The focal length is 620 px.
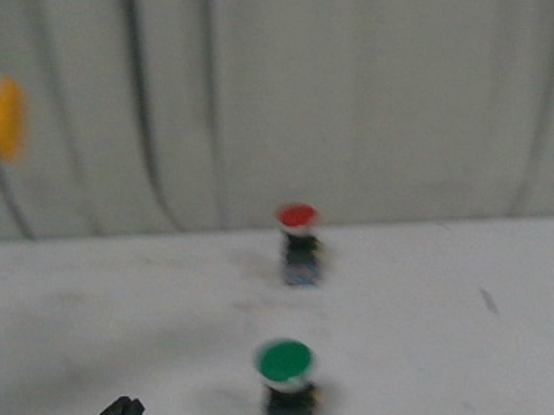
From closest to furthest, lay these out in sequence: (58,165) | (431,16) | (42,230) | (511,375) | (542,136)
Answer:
(511,375), (431,16), (542,136), (58,165), (42,230)

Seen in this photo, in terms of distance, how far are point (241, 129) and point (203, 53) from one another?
0.271ft

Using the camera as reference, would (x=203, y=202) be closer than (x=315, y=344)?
No

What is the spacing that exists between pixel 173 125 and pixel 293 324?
0.242 meters

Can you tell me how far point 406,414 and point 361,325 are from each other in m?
0.116

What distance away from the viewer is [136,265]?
26.31 inches

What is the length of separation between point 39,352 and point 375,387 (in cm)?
29.4

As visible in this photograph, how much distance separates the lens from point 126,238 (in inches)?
28.57

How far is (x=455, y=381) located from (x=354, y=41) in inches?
12.87

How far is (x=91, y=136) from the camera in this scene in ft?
2.140

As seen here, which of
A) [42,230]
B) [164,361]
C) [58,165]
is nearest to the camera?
[164,361]

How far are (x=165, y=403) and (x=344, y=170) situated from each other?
0.316m

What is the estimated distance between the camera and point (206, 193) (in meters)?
0.693

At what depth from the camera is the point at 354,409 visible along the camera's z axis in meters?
0.452

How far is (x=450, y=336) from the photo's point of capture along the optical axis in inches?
20.52

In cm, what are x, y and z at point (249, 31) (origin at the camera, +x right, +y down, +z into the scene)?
(-2.4, -16.3, 59.5)

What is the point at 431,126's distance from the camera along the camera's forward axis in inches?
25.05

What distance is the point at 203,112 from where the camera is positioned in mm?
643

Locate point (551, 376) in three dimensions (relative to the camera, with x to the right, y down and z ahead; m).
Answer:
(0.218, 0.134, 0.467)

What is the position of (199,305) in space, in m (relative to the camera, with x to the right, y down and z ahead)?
(-0.073, 0.094, 0.593)

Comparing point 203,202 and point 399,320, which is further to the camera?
point 203,202

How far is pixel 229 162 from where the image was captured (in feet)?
2.193

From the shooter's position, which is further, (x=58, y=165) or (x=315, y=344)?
(x=58, y=165)
